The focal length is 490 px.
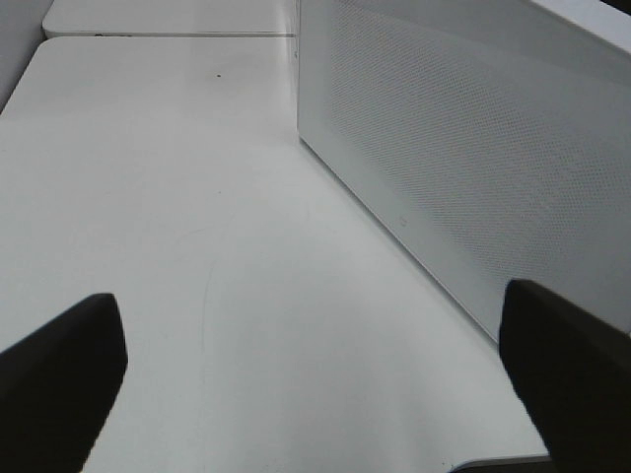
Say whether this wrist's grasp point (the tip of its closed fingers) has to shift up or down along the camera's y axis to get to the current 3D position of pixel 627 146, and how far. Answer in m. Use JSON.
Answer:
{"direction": "up", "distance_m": 0.065}

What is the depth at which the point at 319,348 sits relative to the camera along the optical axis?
0.40m

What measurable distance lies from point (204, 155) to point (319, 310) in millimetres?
230

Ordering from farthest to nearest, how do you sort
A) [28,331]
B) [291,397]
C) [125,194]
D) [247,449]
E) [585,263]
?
[125,194] > [28,331] > [291,397] > [247,449] > [585,263]

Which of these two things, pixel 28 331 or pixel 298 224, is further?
pixel 298 224

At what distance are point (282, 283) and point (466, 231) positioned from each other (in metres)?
0.17

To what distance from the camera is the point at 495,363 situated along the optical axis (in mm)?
393

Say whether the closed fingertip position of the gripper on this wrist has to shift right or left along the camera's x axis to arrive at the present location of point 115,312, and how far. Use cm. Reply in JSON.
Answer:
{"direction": "left", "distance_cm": 4.8}

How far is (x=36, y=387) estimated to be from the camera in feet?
0.28

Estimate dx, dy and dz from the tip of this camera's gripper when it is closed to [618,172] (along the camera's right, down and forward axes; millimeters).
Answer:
(155, -53, 129)

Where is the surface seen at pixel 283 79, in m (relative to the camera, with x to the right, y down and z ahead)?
(-0.040, -0.178, 0.638)

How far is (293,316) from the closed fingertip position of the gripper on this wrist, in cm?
29.8

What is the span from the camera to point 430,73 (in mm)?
337

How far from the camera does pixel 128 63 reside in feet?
2.13

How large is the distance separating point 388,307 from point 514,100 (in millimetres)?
207

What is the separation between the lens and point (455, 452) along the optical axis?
0.35 m

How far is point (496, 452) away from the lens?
13.77 inches

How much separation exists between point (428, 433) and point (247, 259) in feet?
0.68

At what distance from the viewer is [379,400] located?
1.215 feet

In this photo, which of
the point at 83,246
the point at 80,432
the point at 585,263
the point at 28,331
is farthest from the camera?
the point at 83,246

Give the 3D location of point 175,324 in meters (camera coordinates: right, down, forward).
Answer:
(-0.115, 0.091, 0.404)

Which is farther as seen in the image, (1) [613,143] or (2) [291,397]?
(2) [291,397]

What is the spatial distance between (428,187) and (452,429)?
7.13 inches

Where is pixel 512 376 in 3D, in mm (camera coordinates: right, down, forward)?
(48, 39, 118)

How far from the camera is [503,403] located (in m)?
0.37

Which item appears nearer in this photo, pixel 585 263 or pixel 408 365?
pixel 585 263

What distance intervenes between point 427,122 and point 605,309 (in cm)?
16.7
